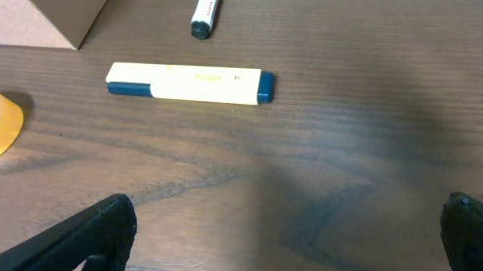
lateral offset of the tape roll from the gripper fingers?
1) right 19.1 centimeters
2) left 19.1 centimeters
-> 2
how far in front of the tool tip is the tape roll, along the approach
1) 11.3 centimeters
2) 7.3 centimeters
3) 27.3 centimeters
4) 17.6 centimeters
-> 1
